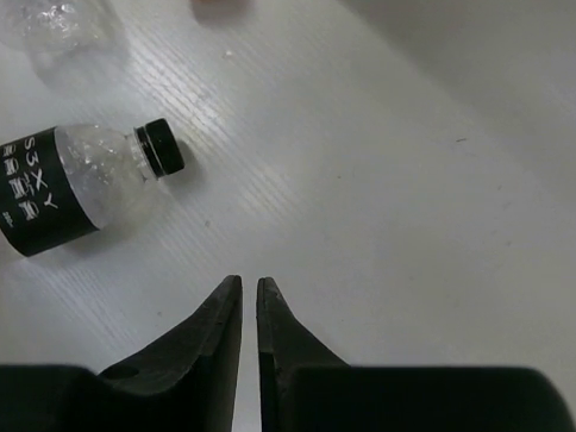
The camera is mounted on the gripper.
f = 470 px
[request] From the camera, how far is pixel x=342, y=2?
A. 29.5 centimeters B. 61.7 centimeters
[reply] A
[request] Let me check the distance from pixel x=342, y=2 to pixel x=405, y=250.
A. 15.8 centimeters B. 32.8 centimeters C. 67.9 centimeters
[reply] A
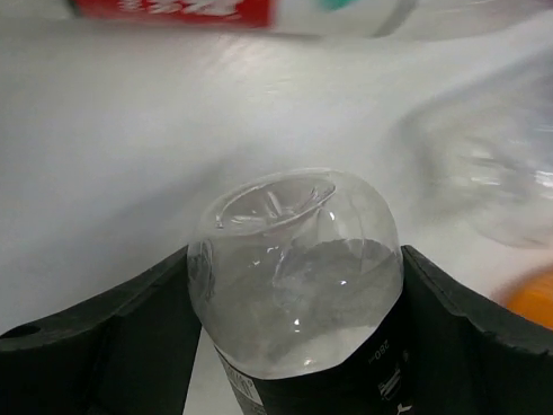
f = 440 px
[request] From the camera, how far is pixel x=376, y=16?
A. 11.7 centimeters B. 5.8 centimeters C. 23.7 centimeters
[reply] A
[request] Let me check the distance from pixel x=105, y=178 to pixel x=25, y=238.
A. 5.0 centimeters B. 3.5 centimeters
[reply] B
